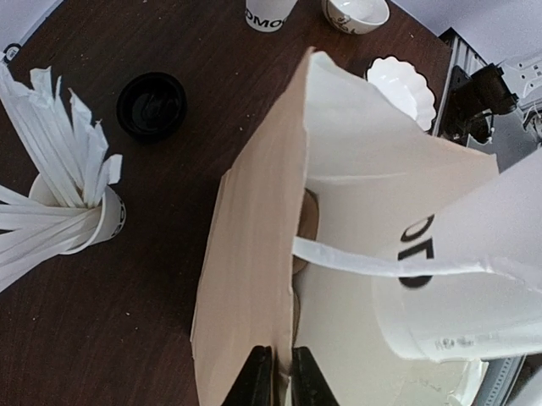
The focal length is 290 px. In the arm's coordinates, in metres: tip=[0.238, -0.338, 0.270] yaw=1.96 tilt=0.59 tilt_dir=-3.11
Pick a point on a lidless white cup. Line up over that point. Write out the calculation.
Lidless white cup: at (266, 16)
Going straight down, the gripper lands at: (281, 359)
Offset right in the image ≈ 0.026 m, ignoring height (the point only appears left of the landing spot because of the viewpoint)
Offset up in the image ≈ 0.364 m
Image right, in the arm's axes = (cos(yaw), sin(yaw)) = (cos(1.96), sin(1.96)) = (-0.379, 0.925)
Image up, in the arm's axes = (-sin(yaw), cos(yaw)) = (-0.925, -0.379)
Move = offset right × image right + offset up × image up = 0.026 × (-0.379, 0.925) + 0.364 × (-0.925, -0.379) = (-0.347, -0.114) m
Goal = tip + move = (0.238, -0.338) + (-0.347, -0.114) = (-0.109, -0.452) m
Length of the move = √((-0.347)² + (-0.114)²) = 0.365 m
Lined up to begin with (within 0.02 m)? 0.365 ≥ 0.02, so no
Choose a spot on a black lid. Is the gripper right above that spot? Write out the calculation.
Black lid: at (151, 105)
Going straight down, the gripper lands at: (281, 359)
Offset right in the image ≈ -0.117 m
Offset up in the image ≈ 0.216 m
Image right, in the arm's axes = (cos(yaw), sin(yaw)) = (cos(1.96), sin(1.96)) = (-0.379, 0.925)
Image up, in the arm's axes = (-sin(yaw), cos(yaw)) = (-0.925, -0.379)
Move = offset right × image right + offset up × image up = -0.117 × (-0.379, 0.925) + 0.216 × (-0.925, -0.379) = (-0.155, -0.190) m
Goal = tip + move = (0.238, -0.338) + (-0.155, -0.190) = (0.083, -0.528) m
Length of the move = √((-0.155)² + (-0.190)²) = 0.245 m
Lined up (within 0.02 m)? 0.245 ≥ 0.02, so no
